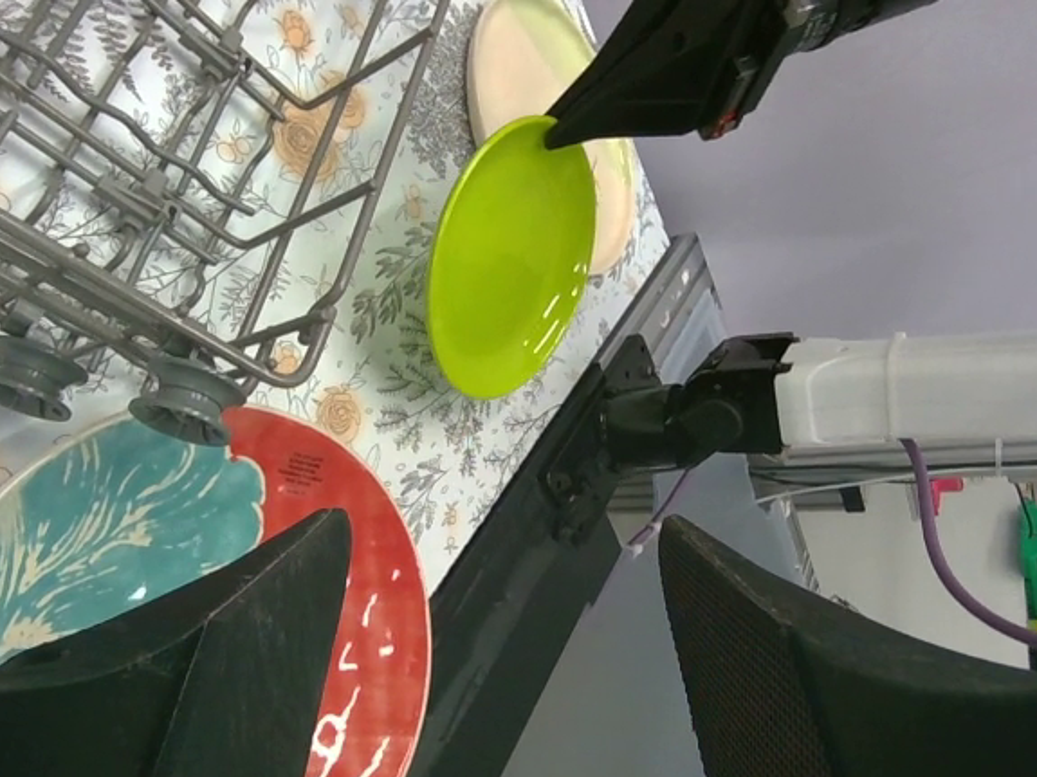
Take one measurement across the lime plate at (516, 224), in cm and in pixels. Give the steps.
Physical size ≈ 14.8 cm
Edge pixels: (476, 398), (546, 118)
Apparent size = sqrt((546 - 476)^2 + (398 - 118)^2) = 289 px
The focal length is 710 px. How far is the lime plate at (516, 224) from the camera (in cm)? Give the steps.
Distance = focal length * physical size / apparent size = 710 * 14.8 / 289 = 36.4 cm
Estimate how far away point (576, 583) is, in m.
0.517
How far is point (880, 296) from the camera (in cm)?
69.6
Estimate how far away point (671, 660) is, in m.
0.628
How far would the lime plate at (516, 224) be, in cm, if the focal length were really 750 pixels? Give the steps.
Distance = focal length * physical size / apparent size = 750 * 14.8 / 289 = 38.4 cm
